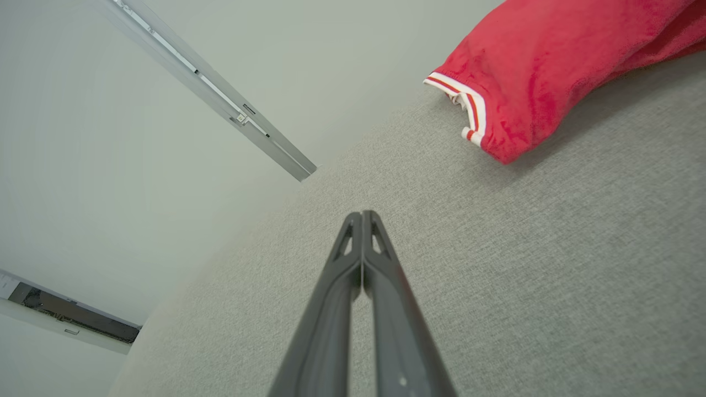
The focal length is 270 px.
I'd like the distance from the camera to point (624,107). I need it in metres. 0.18 m
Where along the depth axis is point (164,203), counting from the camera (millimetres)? 845 mm
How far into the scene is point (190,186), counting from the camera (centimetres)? 82 cm
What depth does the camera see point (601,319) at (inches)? 5 in
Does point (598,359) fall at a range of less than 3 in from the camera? No
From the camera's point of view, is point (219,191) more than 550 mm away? Yes
